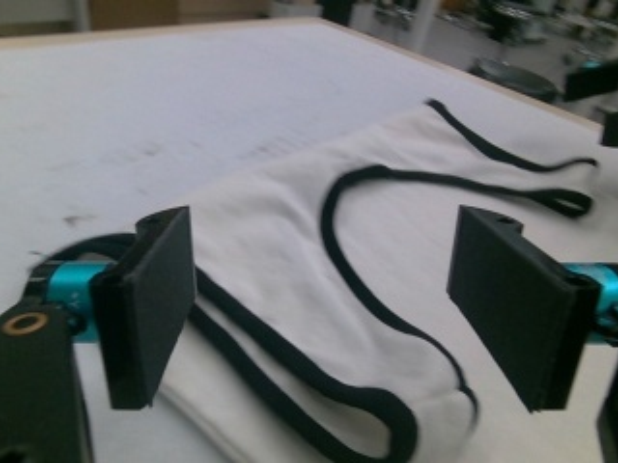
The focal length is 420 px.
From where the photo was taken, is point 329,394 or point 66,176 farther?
point 66,176

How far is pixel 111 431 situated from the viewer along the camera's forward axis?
0.13m

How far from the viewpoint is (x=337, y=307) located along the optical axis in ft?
0.63

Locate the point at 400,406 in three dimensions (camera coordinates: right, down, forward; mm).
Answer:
(32, 62, 150)

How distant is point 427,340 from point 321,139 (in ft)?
0.61

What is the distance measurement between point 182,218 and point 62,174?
172mm

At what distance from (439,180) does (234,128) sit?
153 mm

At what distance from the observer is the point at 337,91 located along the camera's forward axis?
413mm

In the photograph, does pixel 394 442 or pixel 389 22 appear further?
pixel 389 22

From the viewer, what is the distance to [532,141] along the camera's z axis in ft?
1.34

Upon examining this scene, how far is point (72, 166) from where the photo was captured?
0.768 feet

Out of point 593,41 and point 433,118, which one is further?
point 593,41

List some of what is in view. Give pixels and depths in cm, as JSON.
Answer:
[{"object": "black strap", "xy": [279, 402], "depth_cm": 14.7}, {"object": "cloth", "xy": [282, 222], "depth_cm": 23.3}]

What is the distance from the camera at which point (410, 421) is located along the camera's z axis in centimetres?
14.7

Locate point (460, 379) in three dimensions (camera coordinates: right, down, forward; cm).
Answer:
(6.2, 6.1, 17.6)

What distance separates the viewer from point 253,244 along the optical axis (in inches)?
8.41

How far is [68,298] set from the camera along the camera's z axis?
0.07 m

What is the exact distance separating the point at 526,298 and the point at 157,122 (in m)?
0.28
